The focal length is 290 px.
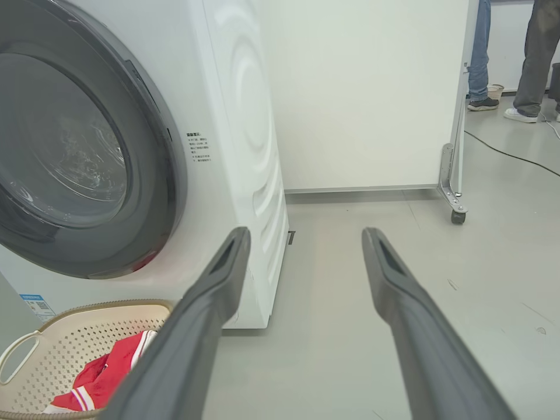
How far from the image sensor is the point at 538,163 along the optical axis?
1.102 meters

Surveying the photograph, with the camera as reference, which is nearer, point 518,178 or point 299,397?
point 299,397

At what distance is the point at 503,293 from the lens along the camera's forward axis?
0.591m

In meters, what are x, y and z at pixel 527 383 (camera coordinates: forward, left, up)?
(0.419, -0.411, -0.287)

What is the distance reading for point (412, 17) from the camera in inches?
30.99

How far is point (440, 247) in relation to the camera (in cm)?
77.5

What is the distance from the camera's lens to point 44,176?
55.2 centimetres

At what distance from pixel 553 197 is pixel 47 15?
1293 millimetres

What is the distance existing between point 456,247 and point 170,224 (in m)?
0.729

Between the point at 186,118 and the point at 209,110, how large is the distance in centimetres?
3.6

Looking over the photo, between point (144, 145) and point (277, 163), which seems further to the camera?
point (277, 163)

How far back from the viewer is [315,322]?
627 mm

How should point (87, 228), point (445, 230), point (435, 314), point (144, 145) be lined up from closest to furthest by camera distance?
point (435, 314), point (144, 145), point (87, 228), point (445, 230)

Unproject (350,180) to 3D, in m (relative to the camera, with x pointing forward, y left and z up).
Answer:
(1.040, -0.255, 0.107)

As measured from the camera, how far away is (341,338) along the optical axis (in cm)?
57.7

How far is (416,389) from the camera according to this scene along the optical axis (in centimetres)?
6.1

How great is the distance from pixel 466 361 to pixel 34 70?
56.2cm

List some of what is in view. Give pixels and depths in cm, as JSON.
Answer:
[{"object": "basket", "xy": [38, 355], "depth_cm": 52.5}, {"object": "washing machine", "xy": [236, 116], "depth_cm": 50.5}]
